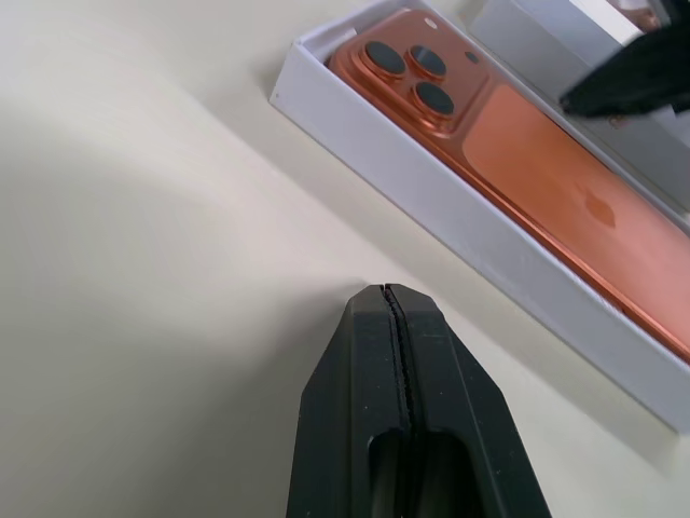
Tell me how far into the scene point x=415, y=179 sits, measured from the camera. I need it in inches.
4.7

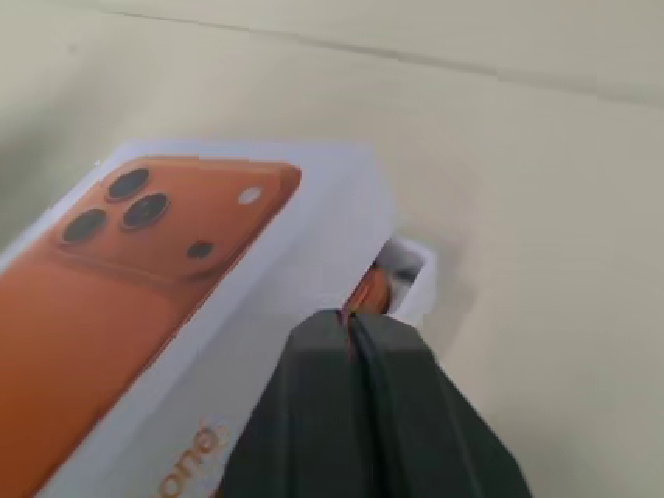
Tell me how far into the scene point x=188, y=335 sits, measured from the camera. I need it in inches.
4.1

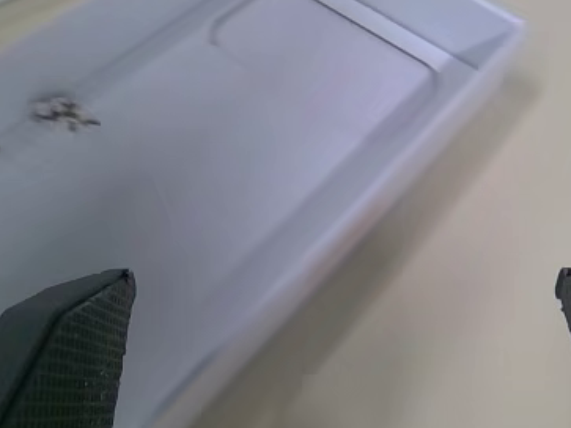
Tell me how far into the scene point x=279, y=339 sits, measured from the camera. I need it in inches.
6.4

